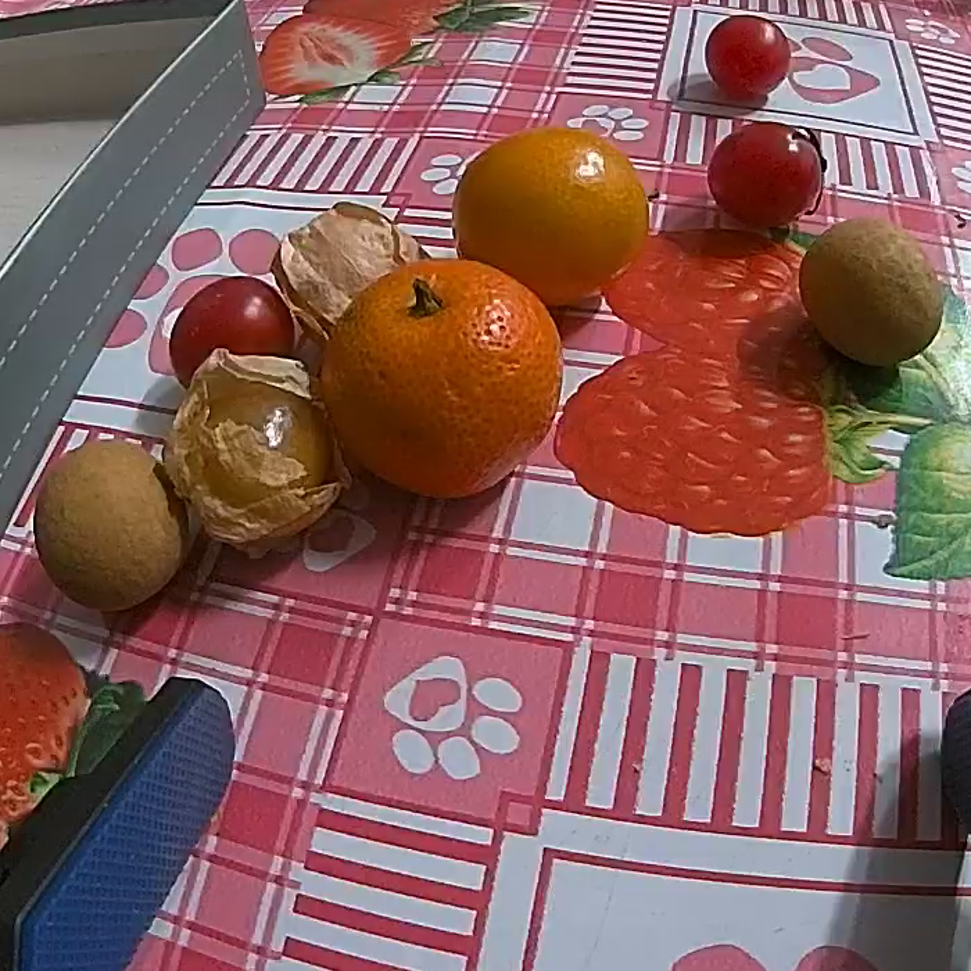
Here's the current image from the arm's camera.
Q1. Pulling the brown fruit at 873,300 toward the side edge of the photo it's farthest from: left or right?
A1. Left

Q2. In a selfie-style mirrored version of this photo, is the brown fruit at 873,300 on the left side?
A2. Yes

